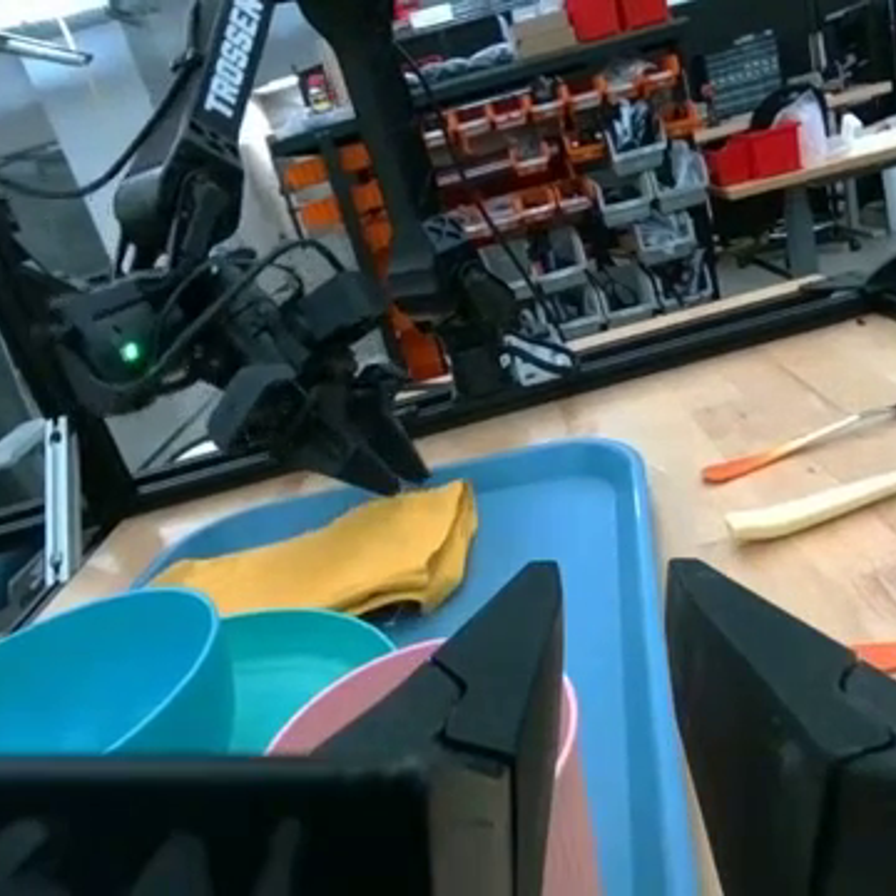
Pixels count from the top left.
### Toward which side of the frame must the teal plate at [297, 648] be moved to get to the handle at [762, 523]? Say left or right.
right

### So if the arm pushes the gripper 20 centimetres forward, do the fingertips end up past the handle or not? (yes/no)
no

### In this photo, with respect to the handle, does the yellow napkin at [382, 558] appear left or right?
left

